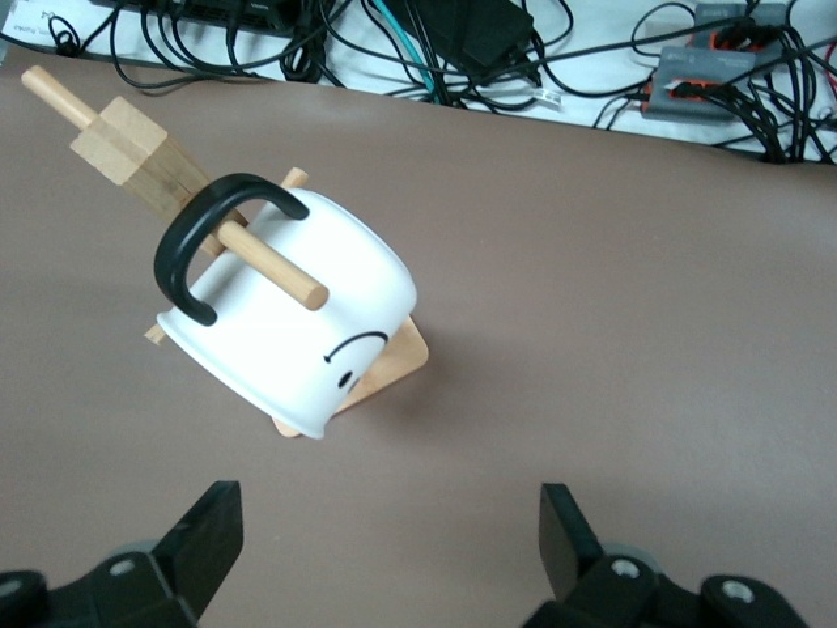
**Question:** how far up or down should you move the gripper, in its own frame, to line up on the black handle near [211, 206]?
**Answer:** Up: 10.1 cm.

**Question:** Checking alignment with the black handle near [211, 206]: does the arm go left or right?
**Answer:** Left.

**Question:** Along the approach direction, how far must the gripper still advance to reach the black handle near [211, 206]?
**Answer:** 2.7 cm.

